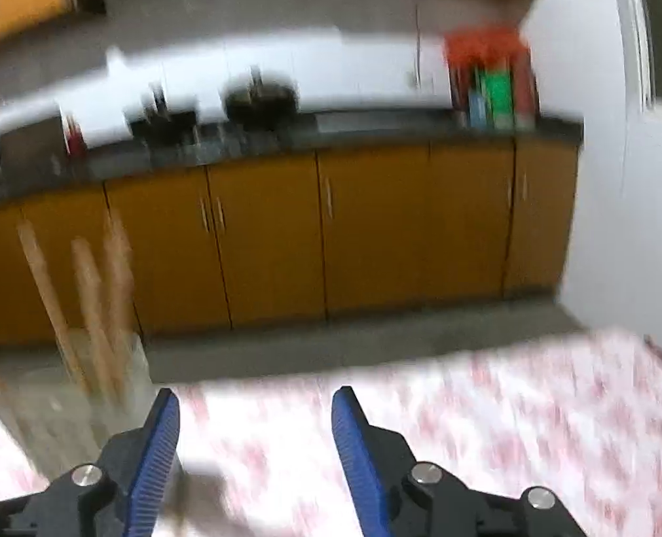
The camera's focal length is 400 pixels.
The real-world distance between pixel (163, 338) and pixel (0, 0) is approximately 5.6 ft.
The depth of pixel (367, 110) is 6.0 ft.
Relative to the camera, pixel (586, 439) sits at a depth of 1.1 ft.
Of the two, pixel (257, 445) and pixel (205, 131), the one nearest the camera is pixel (257, 445).
